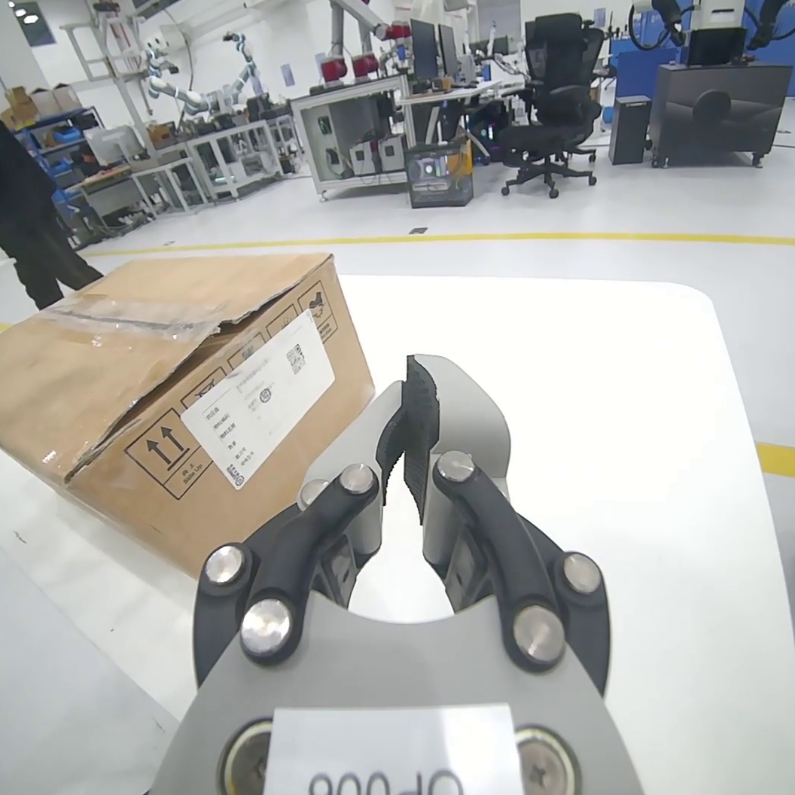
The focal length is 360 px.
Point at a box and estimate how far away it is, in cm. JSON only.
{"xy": [178, 396], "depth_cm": 20.9}
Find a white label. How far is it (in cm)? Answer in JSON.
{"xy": [265, 396], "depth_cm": 26.8}
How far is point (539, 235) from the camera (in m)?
2.113
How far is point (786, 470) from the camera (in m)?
0.877
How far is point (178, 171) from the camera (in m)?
4.085
